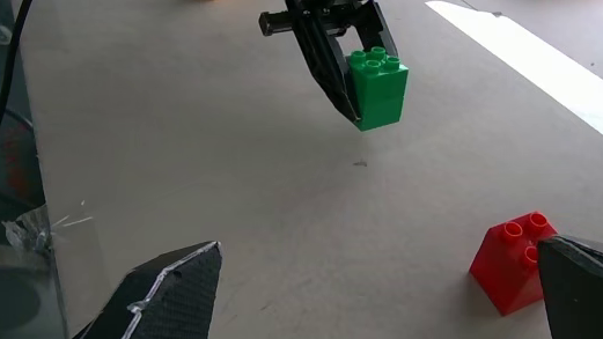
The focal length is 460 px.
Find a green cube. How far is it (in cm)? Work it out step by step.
Position in the image: (380, 75)
Edges: (376, 47), (385, 124)
Size in pixels = sqrt((385 - 376)**2 + (124 - 47)**2) = 78 px
Real size ~ 4.7 cm
Distance from the camera = focal length * real size / size in pixels = 460 * 4.7 / 78 = 27.7 cm
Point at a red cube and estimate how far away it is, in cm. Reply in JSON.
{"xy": [504, 267], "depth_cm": 21.1}
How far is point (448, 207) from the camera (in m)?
0.26
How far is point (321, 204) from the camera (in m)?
0.26
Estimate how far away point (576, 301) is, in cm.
8.1
